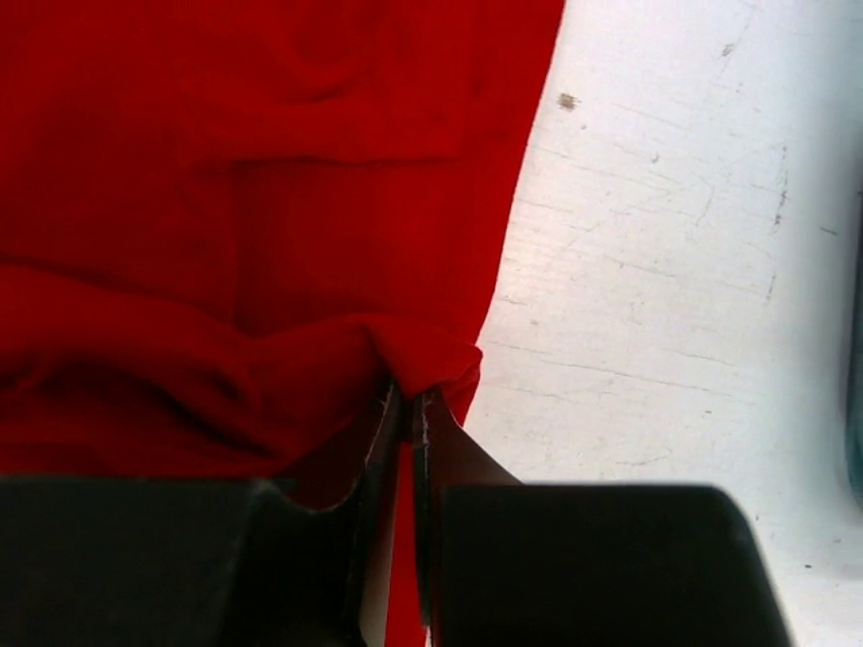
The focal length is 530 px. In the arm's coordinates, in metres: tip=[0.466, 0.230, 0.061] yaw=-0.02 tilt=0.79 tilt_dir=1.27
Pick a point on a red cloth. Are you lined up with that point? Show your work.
Red cloth: at (256, 192)
Where the gripper would land if lowered straight down: (387, 367)
Error right in the image ≈ -0.041 m
Error up in the image ≈ 0.057 m
Image right, in the arm's axes = (cos(yaw), sin(yaw)) = (cos(-0.02), sin(-0.02)) = (1.000, -0.020)
Image up, in the arm's axes = (-sin(yaw), cos(yaw)) = (0.020, 1.000)
Move = error right × image right + error up × image up = -0.041 × (1.000, -0.020) + 0.057 × (0.020, 1.000) = (-0.040, 0.058) m
Target = tip + move = (0.466, 0.230) + (-0.040, 0.058) = (0.426, 0.288) m
Length of the move = √((-0.040)² + 0.058²) = 0.070 m
Lined up (within 0.02 m)? 0.070 ≥ 0.02, so no
